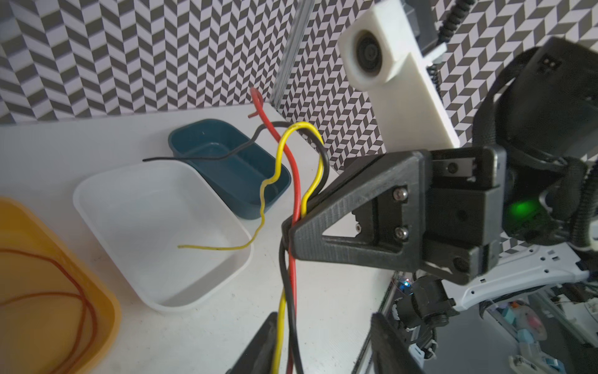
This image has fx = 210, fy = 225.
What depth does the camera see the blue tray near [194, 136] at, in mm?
525 mm
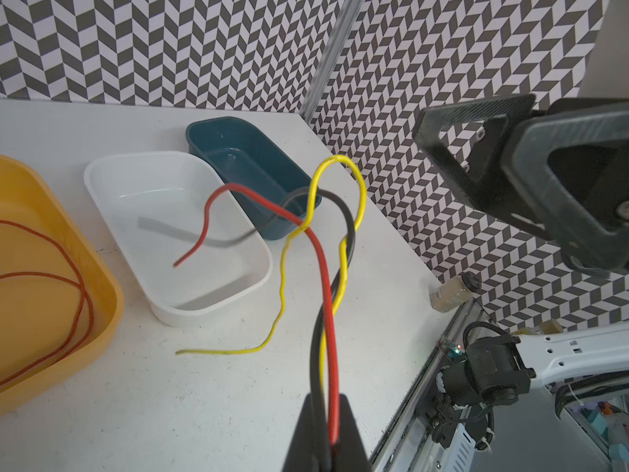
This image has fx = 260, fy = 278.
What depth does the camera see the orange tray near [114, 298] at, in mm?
282 mm
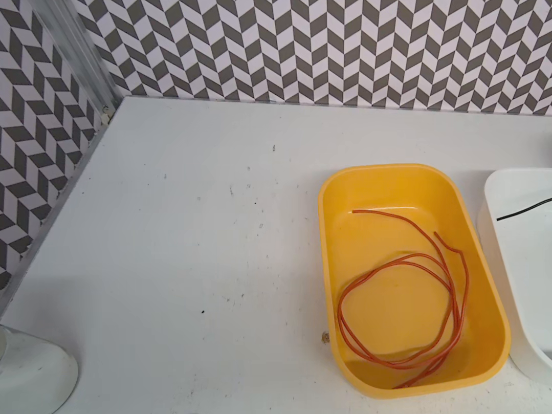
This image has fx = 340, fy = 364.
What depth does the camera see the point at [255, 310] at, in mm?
380 mm
